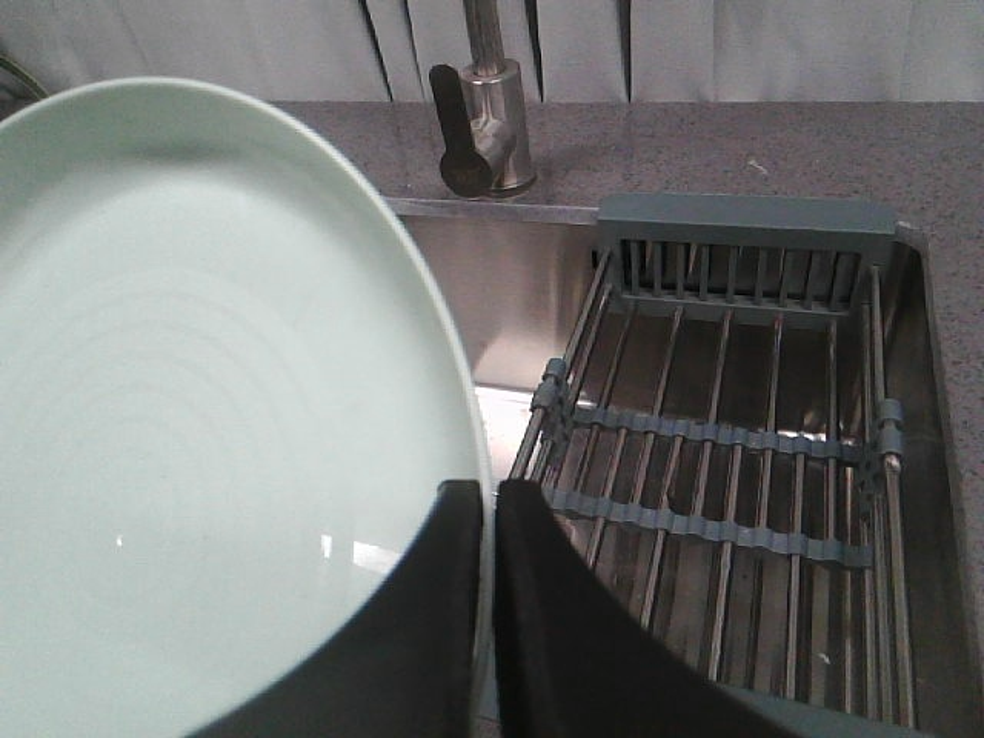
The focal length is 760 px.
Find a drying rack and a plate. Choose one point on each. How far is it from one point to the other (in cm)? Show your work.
Drying rack: pixel (712, 446), depth ≈ 47.6 cm
Plate: pixel (237, 398), depth ≈ 16.3 cm
Offset across the image ≈ 20.0 cm
Depth offset = 47.6 − 16.3 = 31.3 cm
Total distance = √(offset across the image² + depth offset²) = √(20.0² + 31.3²) = 37.1 cm
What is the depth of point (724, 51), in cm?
64.6
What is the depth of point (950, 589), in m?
0.333
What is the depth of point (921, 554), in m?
0.355
